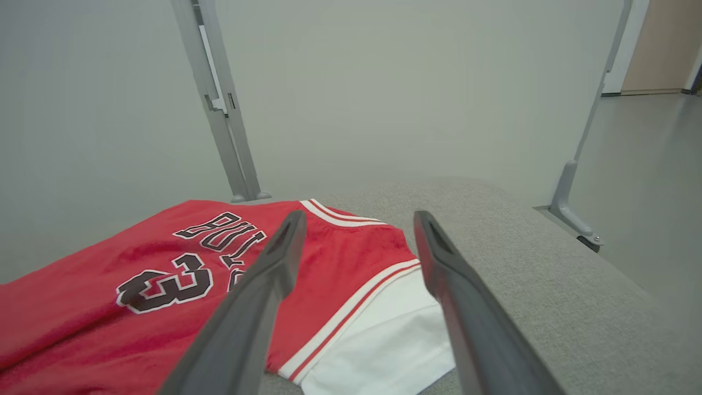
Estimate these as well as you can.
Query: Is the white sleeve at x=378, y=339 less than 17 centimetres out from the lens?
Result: Nope.
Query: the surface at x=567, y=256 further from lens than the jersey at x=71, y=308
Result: Yep.
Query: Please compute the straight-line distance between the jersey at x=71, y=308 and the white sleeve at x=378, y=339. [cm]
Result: 29.9 centimetres.
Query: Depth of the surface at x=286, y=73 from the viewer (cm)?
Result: 61.5 centimetres.
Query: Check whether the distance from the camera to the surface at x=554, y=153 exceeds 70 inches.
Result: Nope.
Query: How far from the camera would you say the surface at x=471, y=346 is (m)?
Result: 0.062 metres.
